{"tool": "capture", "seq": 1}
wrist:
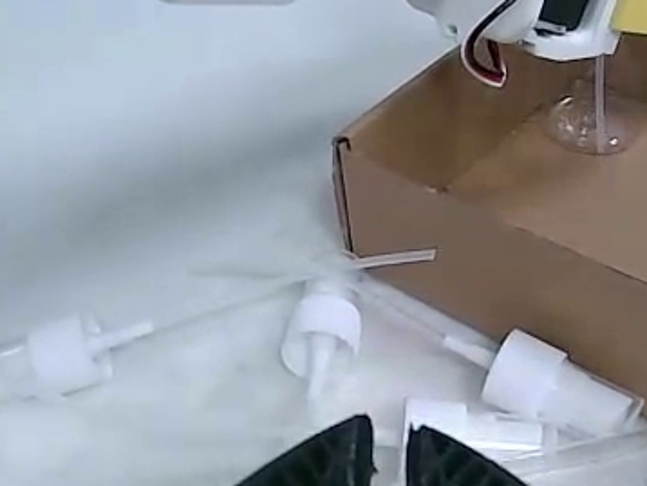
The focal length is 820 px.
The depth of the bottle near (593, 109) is 35 cm.
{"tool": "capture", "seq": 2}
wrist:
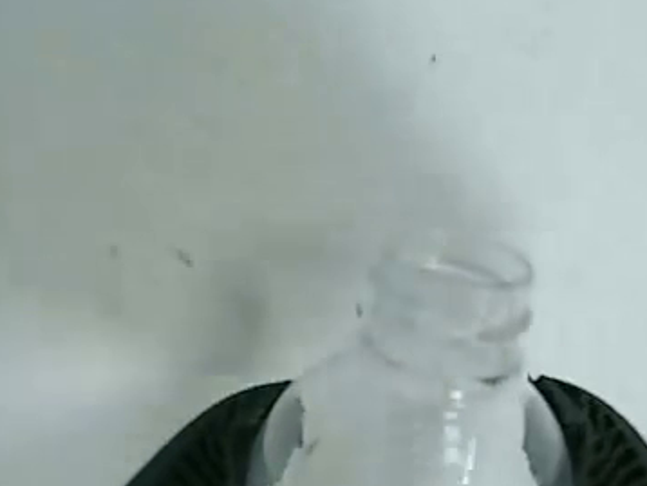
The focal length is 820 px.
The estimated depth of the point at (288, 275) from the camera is 13 cm.
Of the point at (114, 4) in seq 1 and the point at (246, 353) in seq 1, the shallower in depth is the point at (246, 353) in seq 1.
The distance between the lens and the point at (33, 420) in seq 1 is 26 cm.
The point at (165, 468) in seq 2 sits 11 cm from the camera.
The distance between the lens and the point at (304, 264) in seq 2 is 13 cm.
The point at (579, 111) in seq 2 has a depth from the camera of 13 cm.
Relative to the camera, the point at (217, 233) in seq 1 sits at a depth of 31 cm.
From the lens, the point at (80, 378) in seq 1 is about 26 cm away.
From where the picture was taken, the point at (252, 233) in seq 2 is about 13 cm away.
